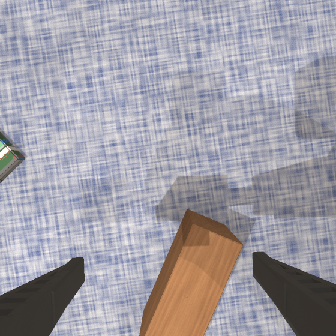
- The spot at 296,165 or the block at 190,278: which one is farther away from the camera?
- the spot at 296,165
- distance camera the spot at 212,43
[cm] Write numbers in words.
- twenty-one centimetres
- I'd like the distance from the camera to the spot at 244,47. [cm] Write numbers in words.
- twenty-one centimetres
